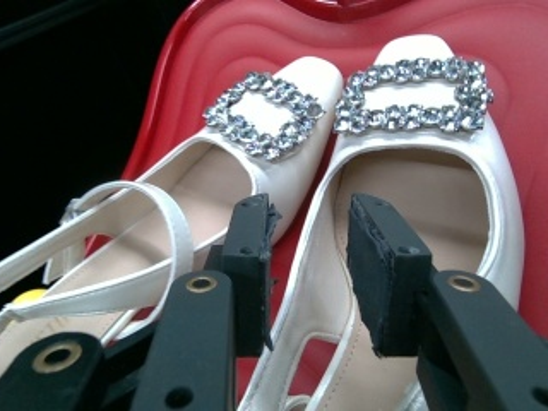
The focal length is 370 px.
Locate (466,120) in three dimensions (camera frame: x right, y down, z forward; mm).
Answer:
(70, -31, 133)

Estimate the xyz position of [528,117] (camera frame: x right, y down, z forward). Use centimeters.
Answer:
(11.1, -3.8, 15.9)

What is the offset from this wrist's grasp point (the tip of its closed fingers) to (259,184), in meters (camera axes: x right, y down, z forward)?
(-0.017, -0.016, 0.051)

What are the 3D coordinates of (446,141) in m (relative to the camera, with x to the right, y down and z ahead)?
(0.063, -0.024, 0.135)

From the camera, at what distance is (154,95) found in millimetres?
269

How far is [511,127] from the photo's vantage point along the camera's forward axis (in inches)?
6.36

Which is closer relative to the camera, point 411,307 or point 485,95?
point 411,307

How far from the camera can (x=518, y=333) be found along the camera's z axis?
0.058m

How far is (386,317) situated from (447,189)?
107 millimetres

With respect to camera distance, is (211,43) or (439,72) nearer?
(439,72)

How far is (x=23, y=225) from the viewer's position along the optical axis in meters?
1.049

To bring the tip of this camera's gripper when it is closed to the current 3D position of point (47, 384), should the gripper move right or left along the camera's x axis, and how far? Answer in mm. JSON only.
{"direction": "left", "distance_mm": 42}

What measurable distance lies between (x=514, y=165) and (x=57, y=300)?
7.56 inches

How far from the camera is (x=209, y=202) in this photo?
208 millimetres

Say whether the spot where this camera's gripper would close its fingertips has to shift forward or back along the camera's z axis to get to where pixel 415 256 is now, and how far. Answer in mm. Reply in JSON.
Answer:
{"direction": "back", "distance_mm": 38}

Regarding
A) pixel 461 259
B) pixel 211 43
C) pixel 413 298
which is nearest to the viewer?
pixel 413 298

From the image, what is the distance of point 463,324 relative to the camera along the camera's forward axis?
0.060m

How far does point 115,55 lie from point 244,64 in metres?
1.080

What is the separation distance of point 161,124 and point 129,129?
1.088 metres

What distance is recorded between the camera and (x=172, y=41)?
27.8cm

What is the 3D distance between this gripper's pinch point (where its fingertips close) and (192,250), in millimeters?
58

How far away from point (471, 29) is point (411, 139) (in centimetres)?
8.7

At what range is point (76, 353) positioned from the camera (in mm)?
58

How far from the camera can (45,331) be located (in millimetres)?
170

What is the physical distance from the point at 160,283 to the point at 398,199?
0.366 ft

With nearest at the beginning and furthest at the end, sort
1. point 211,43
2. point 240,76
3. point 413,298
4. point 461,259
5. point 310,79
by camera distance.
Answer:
point 413,298 → point 461,259 → point 310,79 → point 240,76 → point 211,43

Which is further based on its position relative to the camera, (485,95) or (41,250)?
(41,250)
